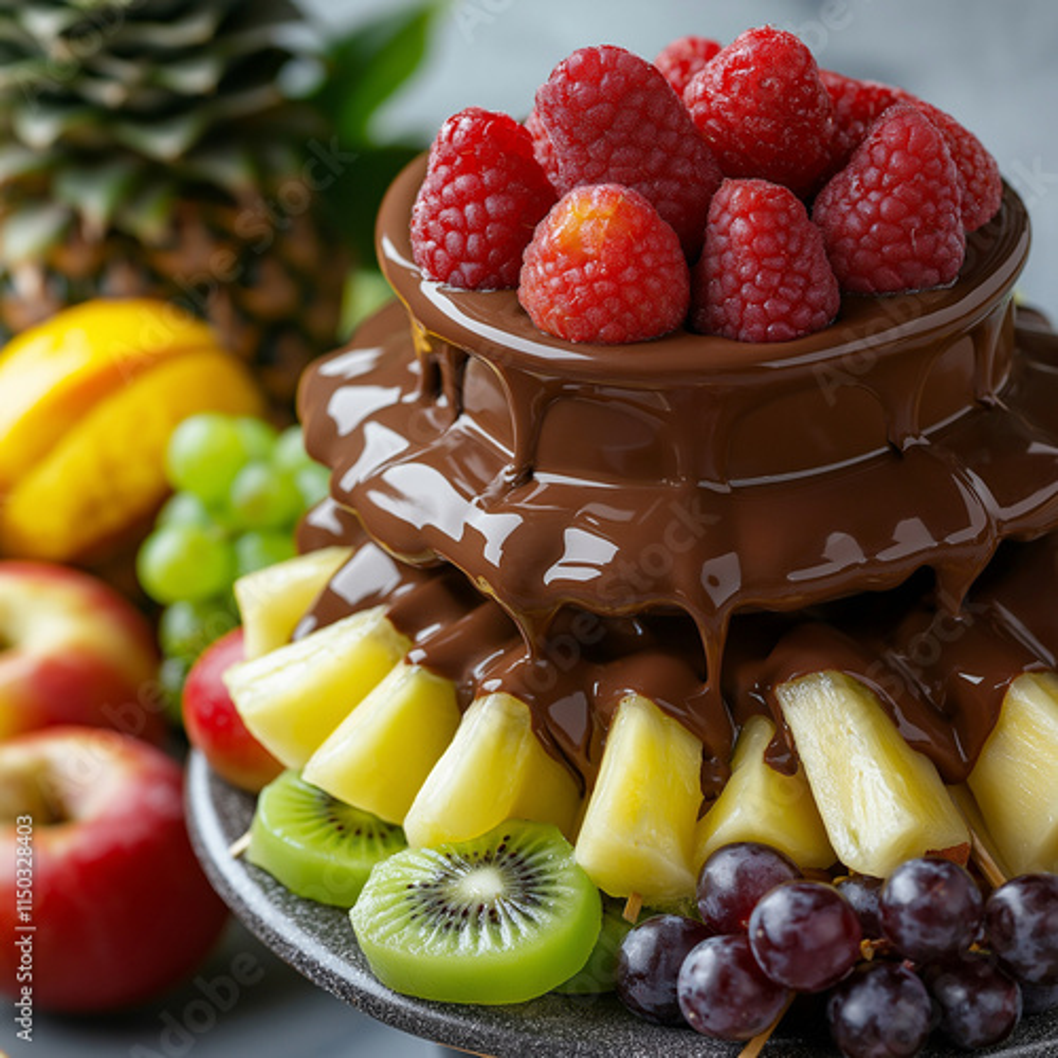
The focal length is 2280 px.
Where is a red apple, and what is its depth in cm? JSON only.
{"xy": [225, 720], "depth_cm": 49.3}
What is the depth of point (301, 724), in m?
0.449
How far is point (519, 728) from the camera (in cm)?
42.3
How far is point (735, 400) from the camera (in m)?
0.398
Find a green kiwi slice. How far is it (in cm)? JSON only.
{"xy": [481, 917], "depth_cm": 41.6}
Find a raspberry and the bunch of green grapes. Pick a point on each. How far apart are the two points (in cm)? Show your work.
Raspberry: pixel (629, 136), depth: about 40.2 cm
Bunch of green grapes: pixel (221, 527), depth: about 57.2 cm
Difference in the image plane: about 11.7 cm
Depth difference = 57.2 - 40.2 = 17.0 cm
Total distance = sqrt(difference in the image plane^2 + depth difference^2) = sqrt(11.7^2 + 17.0^2) = 20.6 cm
